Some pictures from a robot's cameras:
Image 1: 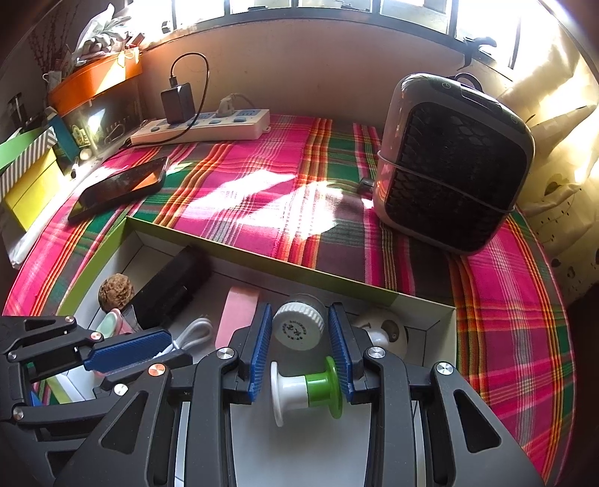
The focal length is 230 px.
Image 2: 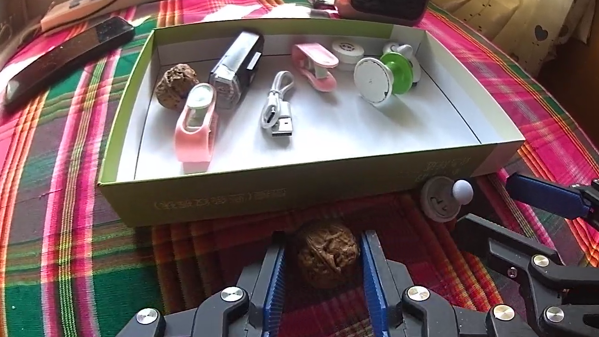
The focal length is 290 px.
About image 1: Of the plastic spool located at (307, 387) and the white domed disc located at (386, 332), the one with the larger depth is the white domed disc.
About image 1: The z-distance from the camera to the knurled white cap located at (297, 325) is 0.107 metres.
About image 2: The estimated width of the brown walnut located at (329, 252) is 0.025 metres.
